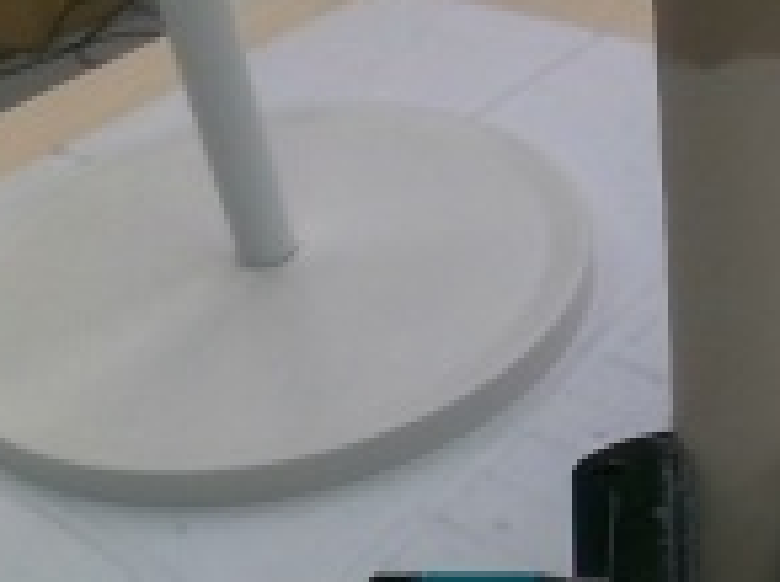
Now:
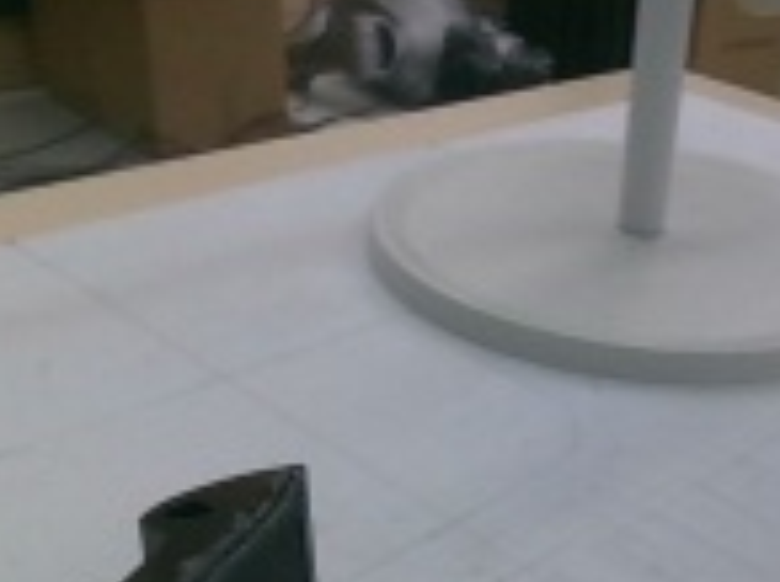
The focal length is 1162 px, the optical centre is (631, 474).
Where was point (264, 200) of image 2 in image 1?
out of view
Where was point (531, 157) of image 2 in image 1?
[154, 161]
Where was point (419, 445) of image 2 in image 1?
out of view
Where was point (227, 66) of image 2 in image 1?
out of view
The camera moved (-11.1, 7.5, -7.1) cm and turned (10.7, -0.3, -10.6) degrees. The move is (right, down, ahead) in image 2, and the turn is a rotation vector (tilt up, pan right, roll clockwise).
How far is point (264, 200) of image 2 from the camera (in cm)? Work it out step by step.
In image 1: out of view, so can't triangulate
Depth by eye ≈ 46.5 cm
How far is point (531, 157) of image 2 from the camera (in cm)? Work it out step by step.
In image 1: (154, 161)
Lens distortion: small
Corrected for the turn = (154, 161) rotated by (-10.7, 0.3, 10.6) degrees = (222, 307)
Shift in x = 222 − 531 = -309 px
Pixels from centre = 222 − 631 = -409 px
Depth = (focal length × move right − pixels from centre × move ahead) ÷ shift = (1162 × (-11.1) − (-409) × (-7.1)) ÷ (-309) = (-12898.2 − 2903.9) ÷ (-309) = -15802.1 ÷ (-309) = 51.1 cm
